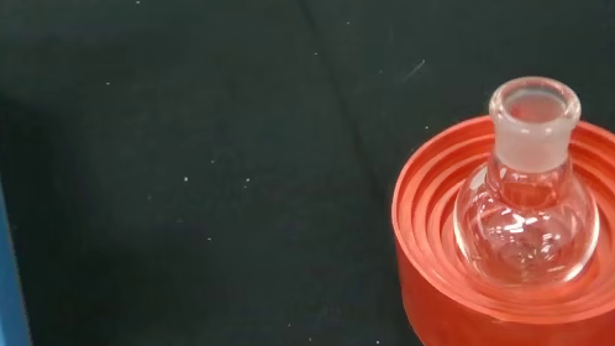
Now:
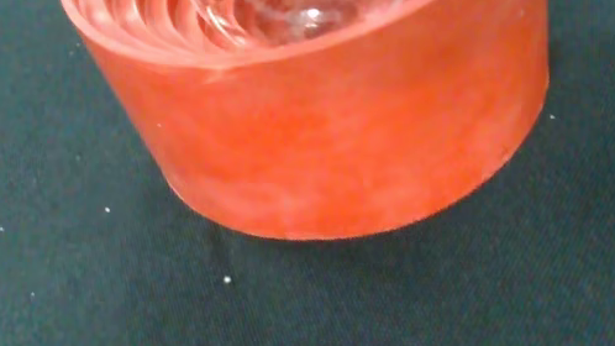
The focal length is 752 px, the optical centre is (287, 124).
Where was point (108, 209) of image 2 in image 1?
[378, 342]
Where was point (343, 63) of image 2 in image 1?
[566, 330]
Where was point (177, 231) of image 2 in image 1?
out of view
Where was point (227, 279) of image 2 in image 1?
out of view
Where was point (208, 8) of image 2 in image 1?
[470, 253]
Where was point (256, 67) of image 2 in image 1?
[522, 324]
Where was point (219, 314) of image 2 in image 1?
out of view
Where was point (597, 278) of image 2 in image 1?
out of view
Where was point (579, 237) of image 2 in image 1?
out of view
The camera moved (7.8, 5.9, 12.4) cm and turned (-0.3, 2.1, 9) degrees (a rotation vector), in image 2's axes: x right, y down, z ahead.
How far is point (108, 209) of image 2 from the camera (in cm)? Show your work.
In image 1: (378, 342)
Lens distortion: small
With the camera's turn undone = (378, 342) rotated by (0.3, -2.1, -9) degrees = (383, 322)
Disparity in x = 383 - 108 = 275 px
Pixels from centre = 383 - 287 = 96 px
Depth = (focal length · move right - pixels from centre · move ahead) / disparity = (752 · 7.8 - 96 · 12.4) / 275 = (5865.6 - 1190.4) / 275 = 4675.2 / 275 = 17.0 cm
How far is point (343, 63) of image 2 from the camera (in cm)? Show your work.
In image 1: (566, 330)
Lens distortion: small
With the camera's turn undone = (566, 330) rotated by (0.3, -2.1, -9) degrees = (563, 280)
Disparity in x = 563 - 343 = 220 px
Pixels from centre = 563 - 287 = 276 px
Depth = (focal length · move right - pixels from centre · move ahead) / disparity = (752 · 7.8 - 276 · 12.4) / 220 = (5865.6 - 3422.4) / 220 = 2443.2 / 220 = 11.1 cm
